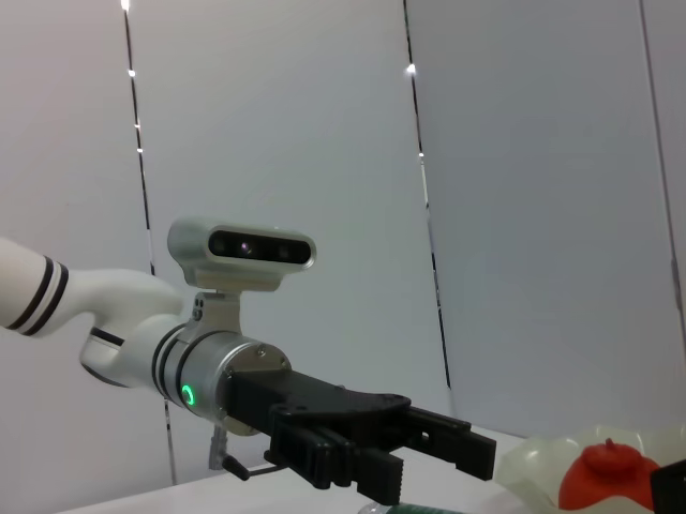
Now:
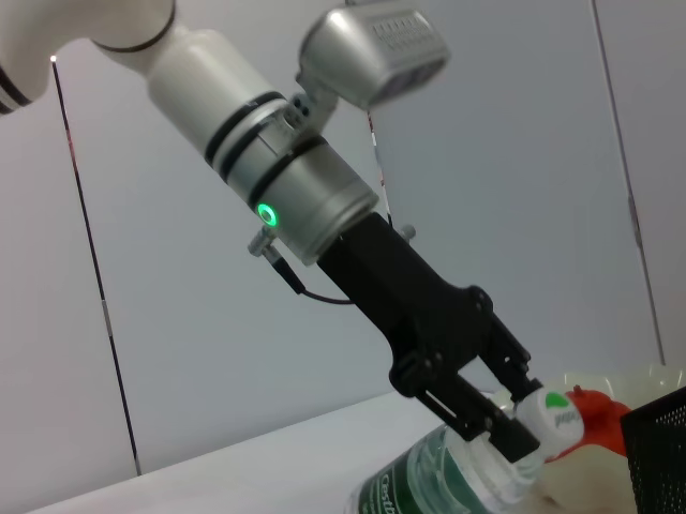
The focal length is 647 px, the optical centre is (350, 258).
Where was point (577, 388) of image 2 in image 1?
[609, 441]
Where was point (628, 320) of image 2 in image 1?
[663, 379]
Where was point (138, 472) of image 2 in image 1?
[173, 481]
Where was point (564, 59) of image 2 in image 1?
[615, 122]
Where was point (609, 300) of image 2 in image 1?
[645, 357]
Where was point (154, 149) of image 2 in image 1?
[217, 176]
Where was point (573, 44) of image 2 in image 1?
[626, 108]
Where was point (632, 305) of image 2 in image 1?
[668, 364]
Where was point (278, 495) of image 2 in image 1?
out of view
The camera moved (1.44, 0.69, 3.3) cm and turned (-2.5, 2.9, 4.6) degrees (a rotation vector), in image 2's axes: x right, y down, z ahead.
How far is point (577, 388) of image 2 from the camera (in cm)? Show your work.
Match in image 1: (609, 441)
Lens distortion: small
Corrected for the turn = (609, 441) rotated by (2.5, -2.9, -4.6) degrees = (581, 388)
Disparity in x = 581 − 577 = 4 px, too small to triangulate
Depth by eye ≈ 49.8 cm
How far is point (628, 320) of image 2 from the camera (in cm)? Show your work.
Match in image 1: (663, 379)
Lens distortion: small
Corrected for the turn = (663, 379) rotated by (2.5, -2.9, -4.6) degrees = (629, 324)
Disparity in y = 324 − 320 = 4 px, too small to triangulate
Depth by eye ≈ 62.9 cm
